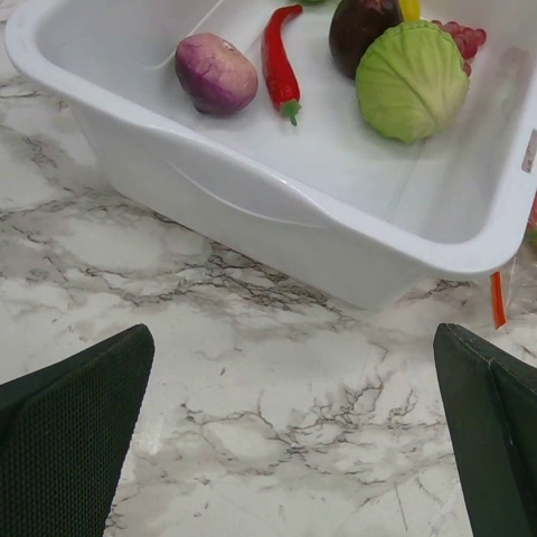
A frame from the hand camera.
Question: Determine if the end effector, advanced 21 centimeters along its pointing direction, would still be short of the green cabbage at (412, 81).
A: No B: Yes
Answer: B

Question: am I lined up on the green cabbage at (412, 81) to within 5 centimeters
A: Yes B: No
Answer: B

